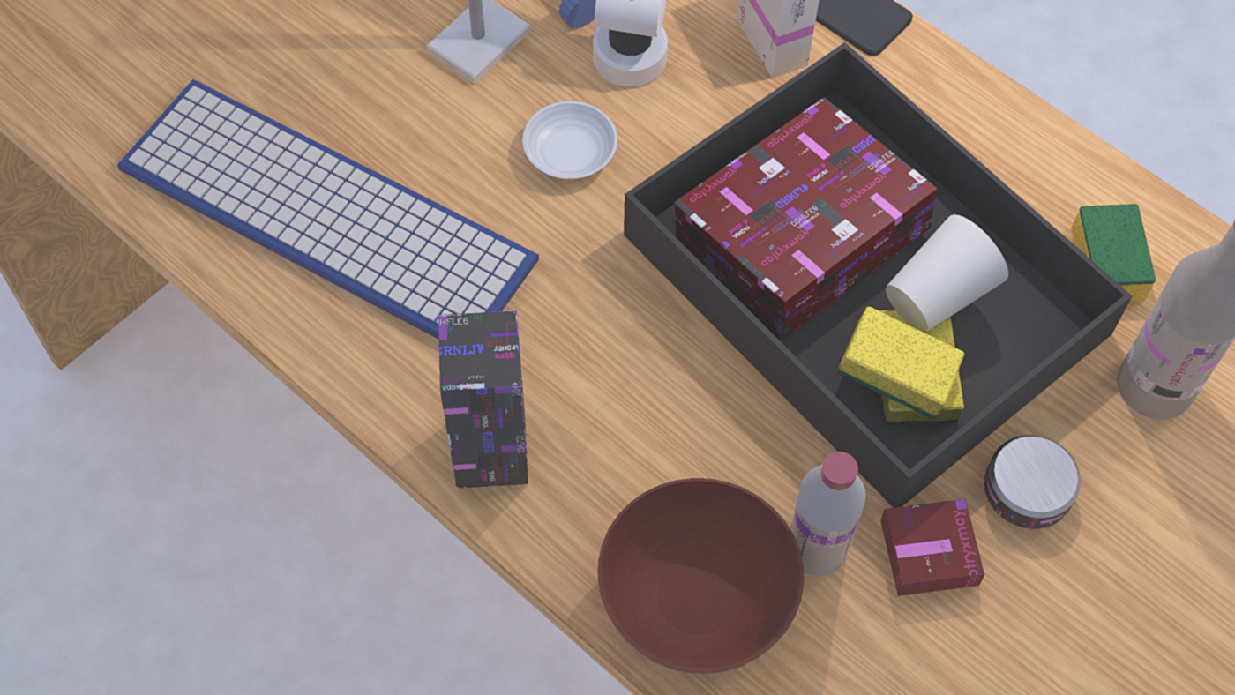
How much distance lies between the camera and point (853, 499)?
1.483 m

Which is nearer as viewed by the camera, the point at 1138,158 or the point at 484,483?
the point at 484,483

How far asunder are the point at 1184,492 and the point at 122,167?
111.1 centimetres

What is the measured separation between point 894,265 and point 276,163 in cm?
64.5

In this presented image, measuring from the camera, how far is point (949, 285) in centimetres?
163.9

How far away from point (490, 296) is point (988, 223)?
0.516 meters

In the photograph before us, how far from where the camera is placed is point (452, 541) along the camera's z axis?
2.541 meters

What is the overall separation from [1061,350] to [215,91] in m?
0.914

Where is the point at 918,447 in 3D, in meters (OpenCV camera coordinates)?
(0.289, 0.096, 1.660)

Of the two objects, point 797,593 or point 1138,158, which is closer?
point 797,593

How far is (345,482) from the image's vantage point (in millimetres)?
2586

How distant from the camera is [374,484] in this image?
2584 millimetres

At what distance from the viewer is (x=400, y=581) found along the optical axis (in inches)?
98.81

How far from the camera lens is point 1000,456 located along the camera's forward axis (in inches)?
63.82

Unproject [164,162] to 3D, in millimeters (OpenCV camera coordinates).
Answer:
(-469, -191, 1794)

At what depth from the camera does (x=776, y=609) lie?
155.5cm

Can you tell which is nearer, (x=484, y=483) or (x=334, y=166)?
(x=484, y=483)
